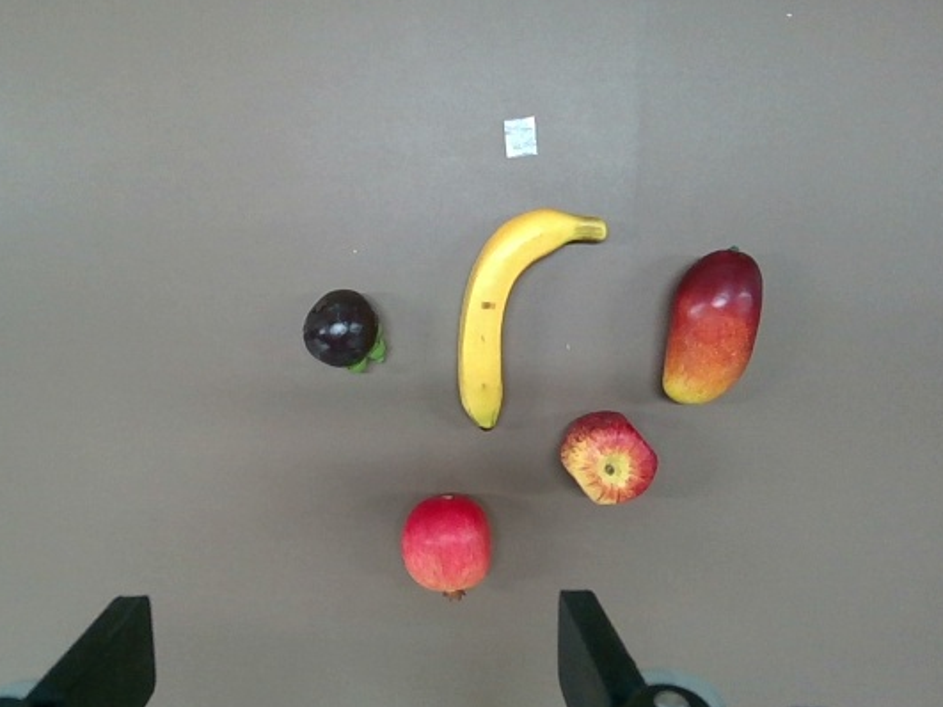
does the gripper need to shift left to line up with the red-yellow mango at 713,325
No
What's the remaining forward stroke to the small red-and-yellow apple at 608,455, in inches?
14.2 inches
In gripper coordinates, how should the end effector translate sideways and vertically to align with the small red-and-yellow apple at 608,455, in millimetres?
166 millimetres right / 51 millimetres down
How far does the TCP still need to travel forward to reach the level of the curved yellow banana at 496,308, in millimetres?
383 millimetres
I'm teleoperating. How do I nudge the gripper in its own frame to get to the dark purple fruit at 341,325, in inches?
1.5 inches left / 1.8 inches up / 15.1 inches forward
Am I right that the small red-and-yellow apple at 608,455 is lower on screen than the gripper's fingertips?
No
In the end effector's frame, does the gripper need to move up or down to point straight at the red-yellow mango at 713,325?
Up
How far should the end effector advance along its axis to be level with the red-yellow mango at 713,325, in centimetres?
34.3 centimetres
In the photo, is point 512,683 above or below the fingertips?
Below
